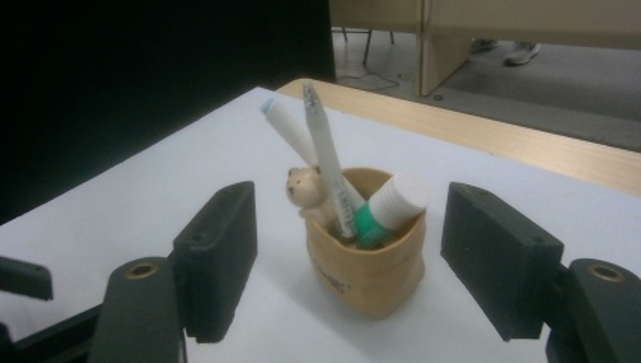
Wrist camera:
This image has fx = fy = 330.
The green-banded tube at x=387, y=207 has a depth from the camera of 19 cm.
The point at x=600, y=185 lies at a distance from the green-banded tube at x=387, y=207 of about 26 cm.
The camera is separated from the point at x=600, y=185 by 31 cm.
